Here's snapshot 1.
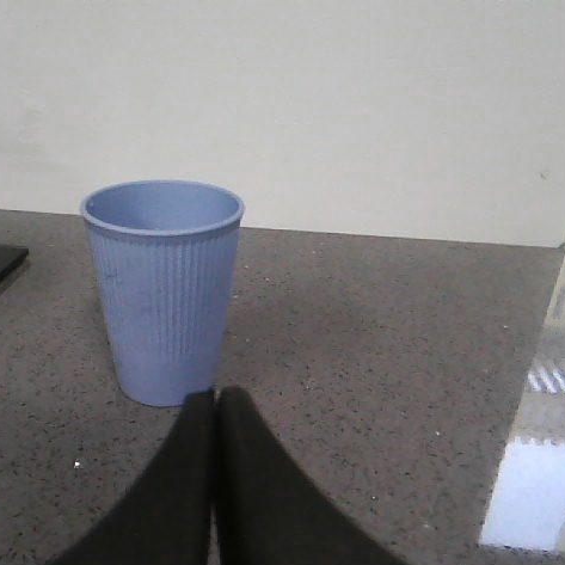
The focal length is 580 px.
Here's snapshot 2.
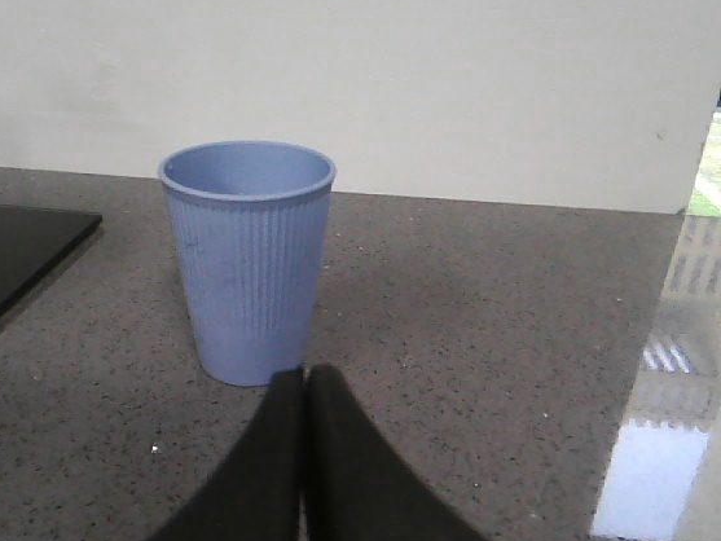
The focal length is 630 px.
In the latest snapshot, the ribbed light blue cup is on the left.
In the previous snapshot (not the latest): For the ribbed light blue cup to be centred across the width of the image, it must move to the right.
